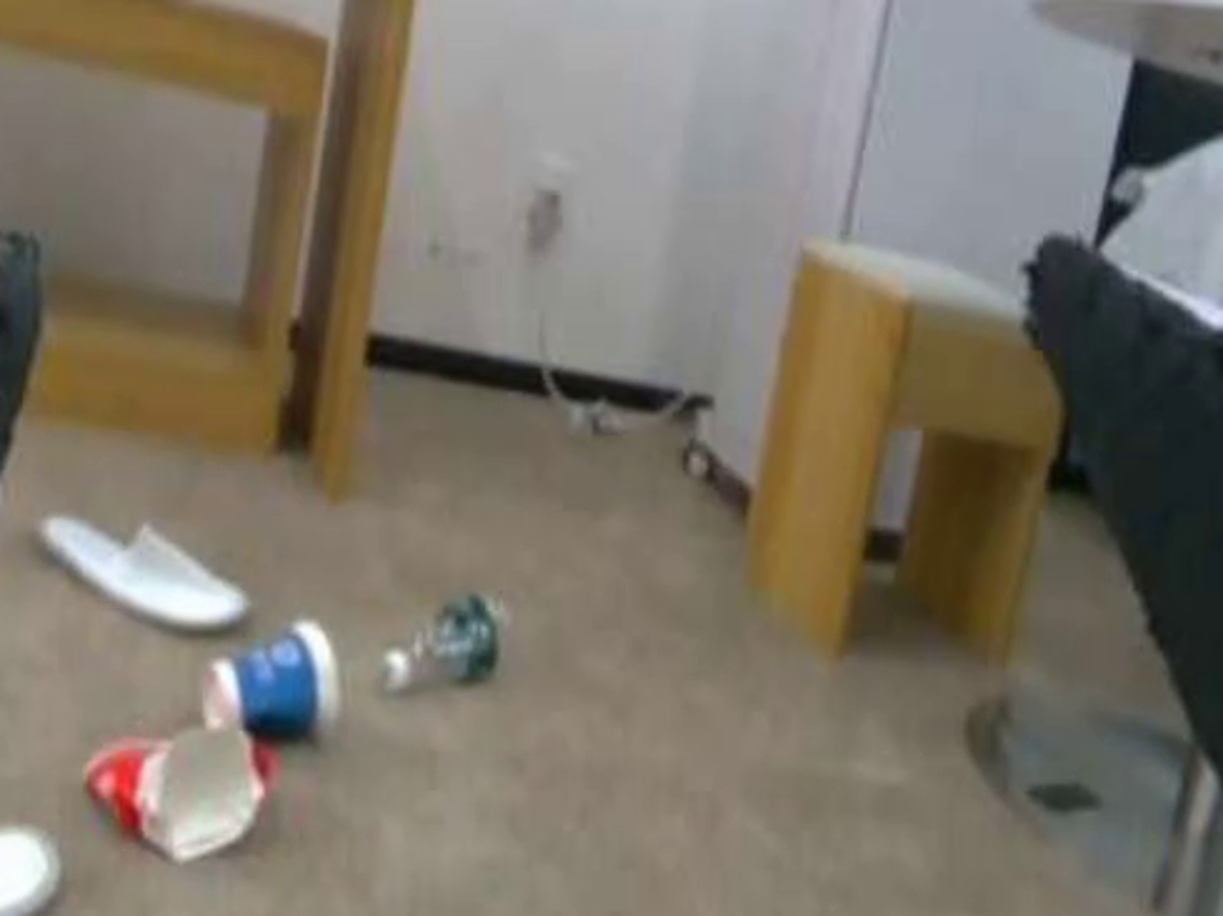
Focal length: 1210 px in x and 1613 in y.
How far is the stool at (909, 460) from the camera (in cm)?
171.9
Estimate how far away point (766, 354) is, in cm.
207.2
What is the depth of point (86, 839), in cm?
96.5
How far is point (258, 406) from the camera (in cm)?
179.3
